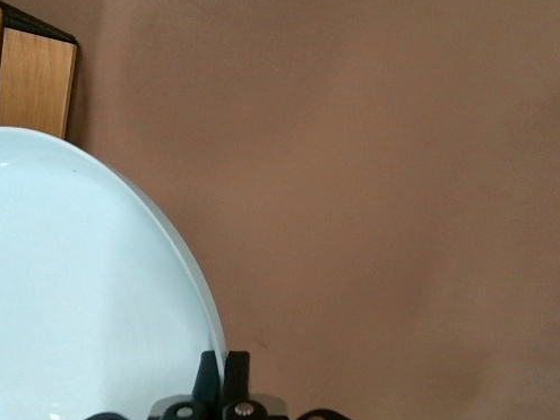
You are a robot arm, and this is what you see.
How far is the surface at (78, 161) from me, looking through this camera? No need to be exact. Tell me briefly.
It's 15 cm away.

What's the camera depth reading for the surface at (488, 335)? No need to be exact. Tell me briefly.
It's 54 cm away.

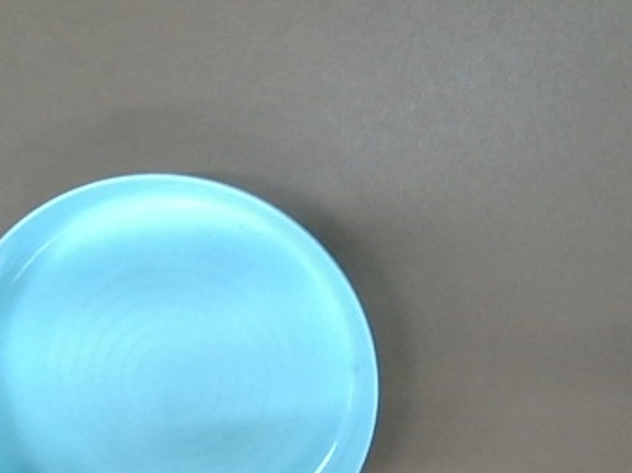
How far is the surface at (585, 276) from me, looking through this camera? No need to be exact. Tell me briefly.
It's 31 cm away.

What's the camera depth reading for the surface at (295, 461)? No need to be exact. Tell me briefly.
It's 32 cm away.

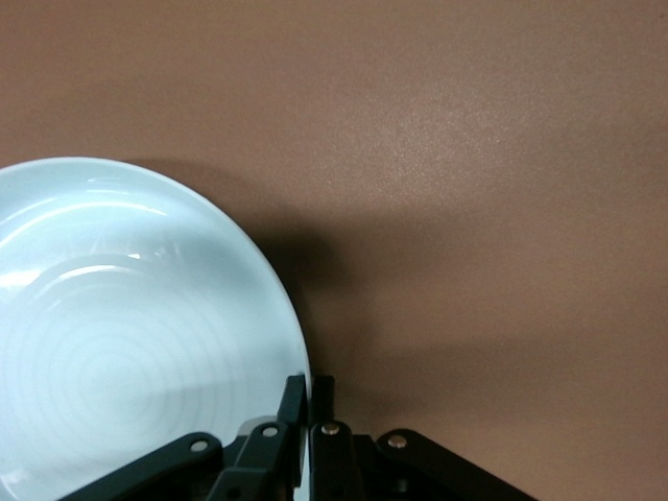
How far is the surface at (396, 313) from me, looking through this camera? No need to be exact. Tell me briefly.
It's 16 cm away.

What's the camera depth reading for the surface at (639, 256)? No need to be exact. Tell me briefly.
It's 15 cm away.

